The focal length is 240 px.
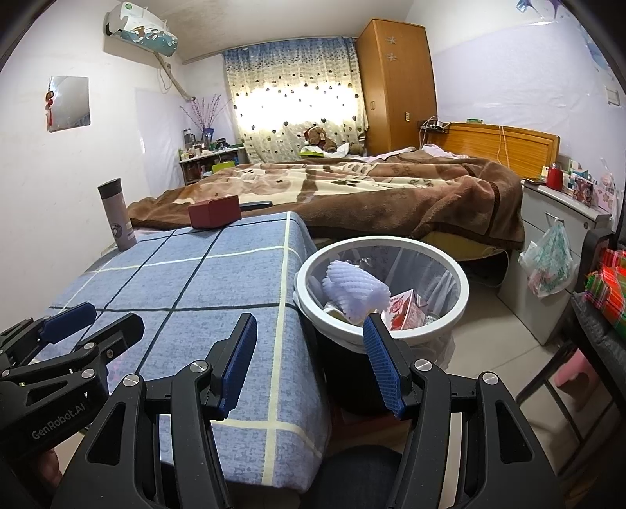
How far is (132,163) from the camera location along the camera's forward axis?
1444 millimetres

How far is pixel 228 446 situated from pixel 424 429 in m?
0.160

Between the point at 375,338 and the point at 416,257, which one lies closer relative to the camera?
the point at 375,338

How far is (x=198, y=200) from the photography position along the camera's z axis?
3.288 feet

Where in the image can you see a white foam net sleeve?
[358, 288]

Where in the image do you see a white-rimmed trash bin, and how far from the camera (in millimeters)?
[462, 282], 271 millimeters

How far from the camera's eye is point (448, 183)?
2.815 ft

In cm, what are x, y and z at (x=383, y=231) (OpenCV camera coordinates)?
(24.5, -9.0, 74.9)

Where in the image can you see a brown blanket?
[391,188]

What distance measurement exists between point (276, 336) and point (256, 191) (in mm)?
953

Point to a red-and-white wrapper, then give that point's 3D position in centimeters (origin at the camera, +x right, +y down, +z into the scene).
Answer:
(405, 311), at (11.5, 6.1, 26.4)

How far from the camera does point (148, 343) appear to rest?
0.236 metres

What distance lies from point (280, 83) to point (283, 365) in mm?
2931

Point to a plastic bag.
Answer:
[548, 262]

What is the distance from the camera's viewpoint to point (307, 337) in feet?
0.908

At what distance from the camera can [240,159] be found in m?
2.356

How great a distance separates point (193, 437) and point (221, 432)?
144 millimetres

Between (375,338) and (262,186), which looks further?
(262,186)

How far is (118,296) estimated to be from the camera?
1.087ft

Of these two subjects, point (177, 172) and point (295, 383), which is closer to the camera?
point (295, 383)

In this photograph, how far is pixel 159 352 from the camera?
22.4 centimetres

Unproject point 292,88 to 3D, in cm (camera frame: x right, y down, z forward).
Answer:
(-17.1, -196.5, 225.6)
